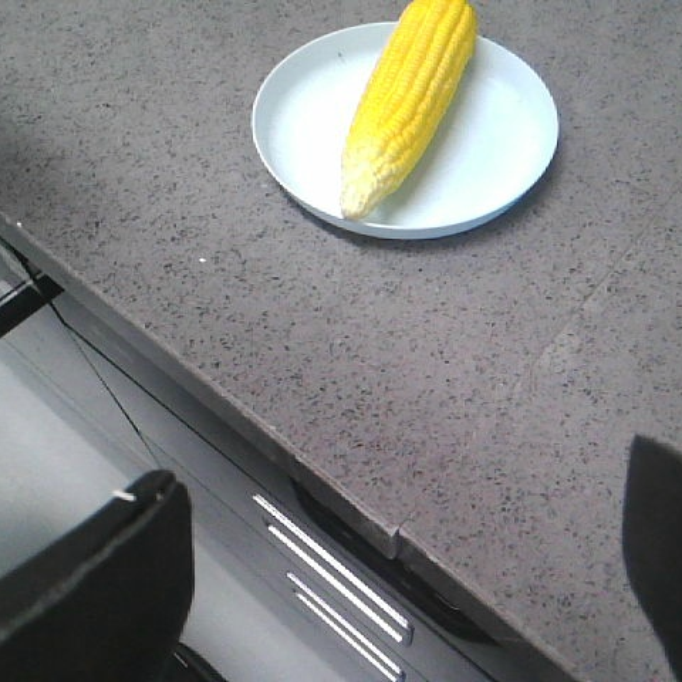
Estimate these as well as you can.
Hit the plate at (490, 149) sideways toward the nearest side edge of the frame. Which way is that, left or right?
right

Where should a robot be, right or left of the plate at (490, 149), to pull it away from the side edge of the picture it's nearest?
left

